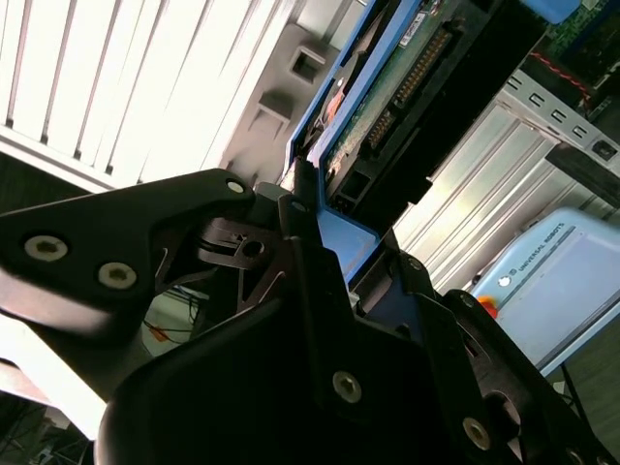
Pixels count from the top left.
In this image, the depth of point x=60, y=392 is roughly 3 in.
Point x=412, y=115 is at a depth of 5 in.
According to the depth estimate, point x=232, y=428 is 2 in from the camera.
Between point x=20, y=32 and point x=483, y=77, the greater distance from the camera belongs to point x=20, y=32.
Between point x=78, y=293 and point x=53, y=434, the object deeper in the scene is point x=53, y=434.
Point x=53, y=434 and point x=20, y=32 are 90 in apart.
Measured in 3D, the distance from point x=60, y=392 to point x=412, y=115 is 5 in.
